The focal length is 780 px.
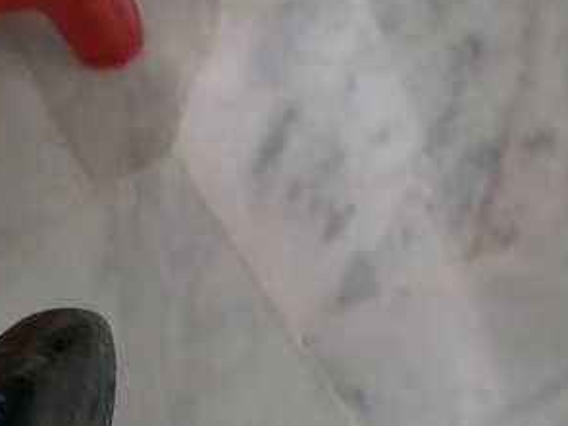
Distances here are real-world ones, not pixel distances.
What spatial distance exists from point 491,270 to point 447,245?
1.85 inches

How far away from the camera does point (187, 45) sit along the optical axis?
31.95 inches

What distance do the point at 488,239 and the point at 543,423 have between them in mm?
174

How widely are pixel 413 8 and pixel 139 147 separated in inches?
12.14

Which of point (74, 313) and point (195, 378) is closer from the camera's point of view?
point (74, 313)

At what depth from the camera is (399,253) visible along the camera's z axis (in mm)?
733

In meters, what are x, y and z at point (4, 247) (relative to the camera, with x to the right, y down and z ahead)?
(-0.286, 0.036, 0.790)

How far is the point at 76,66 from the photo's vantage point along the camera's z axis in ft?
2.703

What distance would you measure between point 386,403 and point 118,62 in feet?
1.416

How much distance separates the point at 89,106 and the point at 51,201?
10.5 centimetres

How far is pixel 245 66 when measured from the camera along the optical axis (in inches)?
31.42

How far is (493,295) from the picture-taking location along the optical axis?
28.17 inches

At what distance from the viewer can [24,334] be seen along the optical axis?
8.4cm

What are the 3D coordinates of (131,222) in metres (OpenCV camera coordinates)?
(-0.151, 0.010, 0.767)

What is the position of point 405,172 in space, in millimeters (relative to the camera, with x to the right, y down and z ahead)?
(116, -38, 755)

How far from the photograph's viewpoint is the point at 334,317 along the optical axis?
72.1 cm

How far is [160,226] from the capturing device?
762 millimetres

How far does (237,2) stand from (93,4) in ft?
0.520

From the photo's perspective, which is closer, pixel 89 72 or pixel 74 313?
pixel 74 313

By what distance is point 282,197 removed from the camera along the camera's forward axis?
757 millimetres
